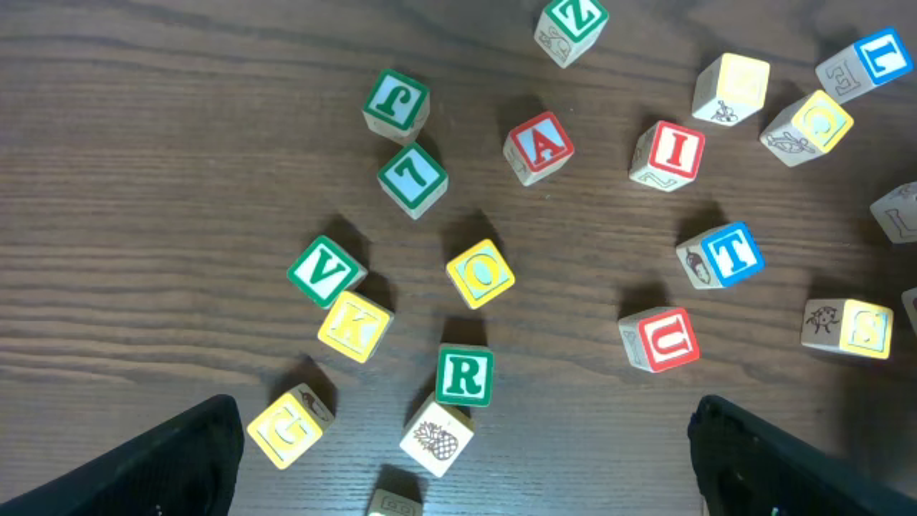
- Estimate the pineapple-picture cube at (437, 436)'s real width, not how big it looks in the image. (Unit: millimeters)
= 32
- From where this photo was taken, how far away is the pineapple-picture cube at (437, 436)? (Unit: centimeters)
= 24.9
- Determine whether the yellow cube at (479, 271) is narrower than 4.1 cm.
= Yes
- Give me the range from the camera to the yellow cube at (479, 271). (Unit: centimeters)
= 25.9
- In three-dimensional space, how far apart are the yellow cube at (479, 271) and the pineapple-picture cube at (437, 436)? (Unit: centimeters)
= 9.2
